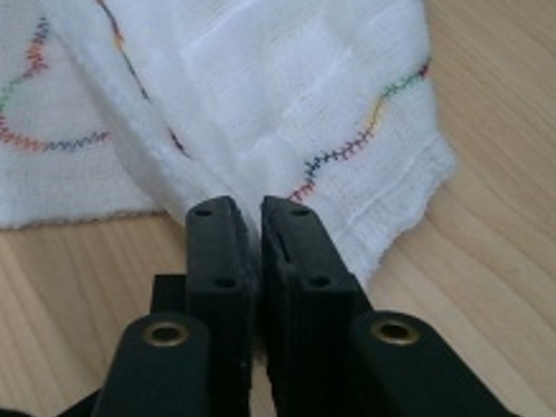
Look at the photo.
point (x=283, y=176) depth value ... 6.5 in
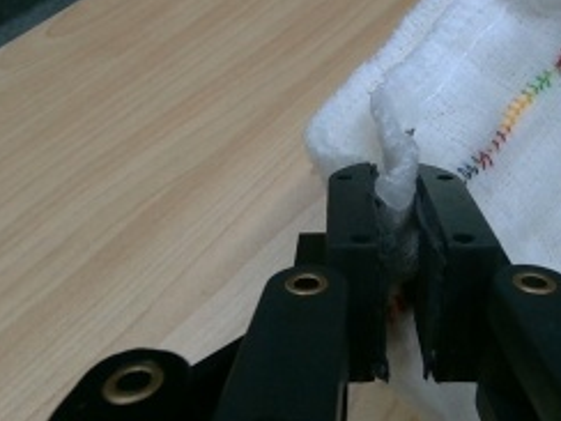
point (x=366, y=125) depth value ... 4.2 in
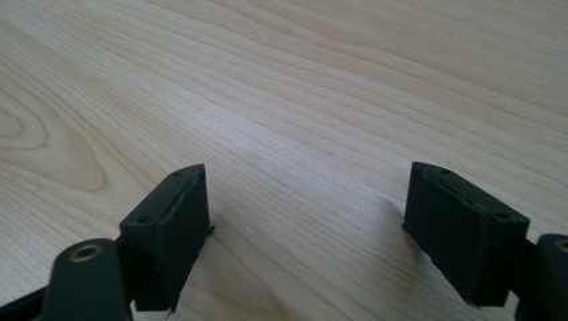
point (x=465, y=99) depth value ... 5.2 in
